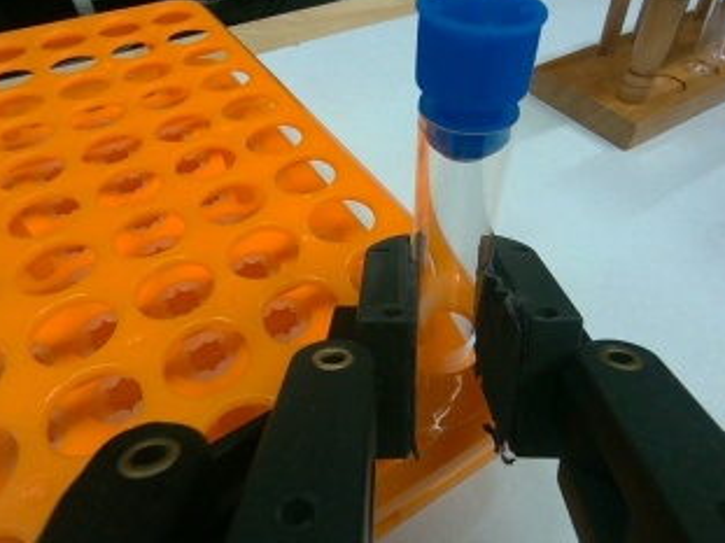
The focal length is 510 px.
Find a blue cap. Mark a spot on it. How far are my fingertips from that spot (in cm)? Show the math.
Where the fingertips would meet: pixel (442, 298), depth ≈ 11.4 cm
Blue cap: pixel (483, 22), depth ≈ 5.6 cm
Ahead = object depth - fingertip depth = 5.6 - 11.4 = -5.8 cm
Right of the fingertips ≈ 0.0 cm
Down from the fingertips ≈ -3.4 cm
Total distance = sqrt(ahead^2 + right^2 + down^2) = sqrt((-5.8)^2 + 0.0^2 + (-3.4)^2) = 6.7 cm
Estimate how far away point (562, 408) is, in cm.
7.5
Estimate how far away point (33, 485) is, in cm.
8.9
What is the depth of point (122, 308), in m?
0.116
